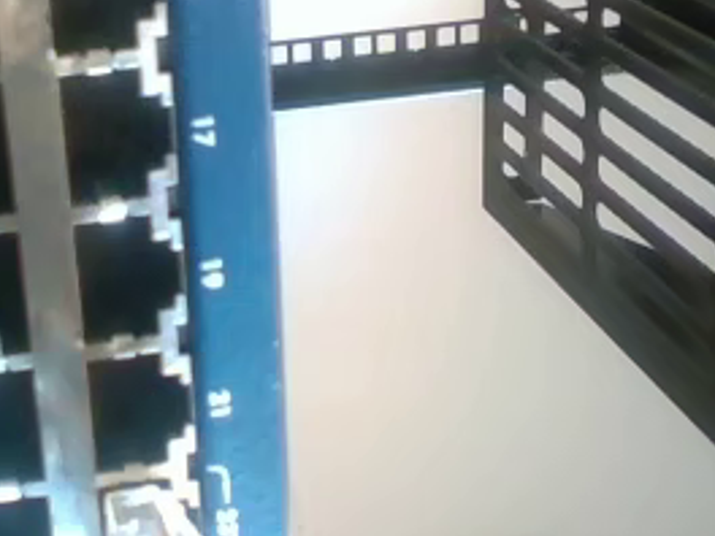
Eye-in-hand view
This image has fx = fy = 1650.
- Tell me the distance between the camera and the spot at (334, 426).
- 446 centimeters
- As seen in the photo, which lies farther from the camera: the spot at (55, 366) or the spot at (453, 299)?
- the spot at (453, 299)
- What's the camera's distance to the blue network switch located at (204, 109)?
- 15 centimeters
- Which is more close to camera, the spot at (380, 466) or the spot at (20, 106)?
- the spot at (20, 106)
